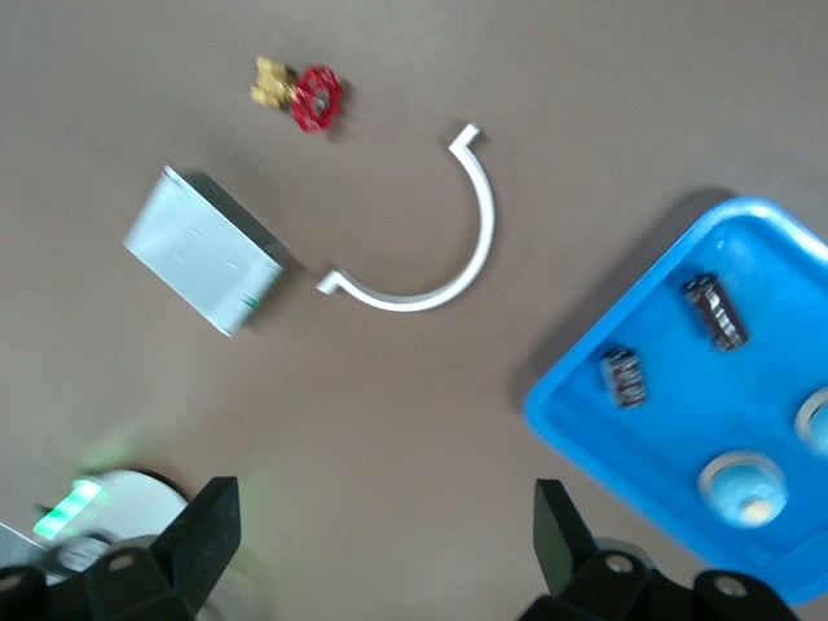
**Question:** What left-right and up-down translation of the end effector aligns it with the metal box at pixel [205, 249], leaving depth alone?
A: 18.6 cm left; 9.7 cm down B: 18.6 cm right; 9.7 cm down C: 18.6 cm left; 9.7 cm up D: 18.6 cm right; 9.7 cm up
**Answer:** C: 18.6 cm left; 9.7 cm up

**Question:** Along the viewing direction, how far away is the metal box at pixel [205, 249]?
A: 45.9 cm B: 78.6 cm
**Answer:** A: 45.9 cm

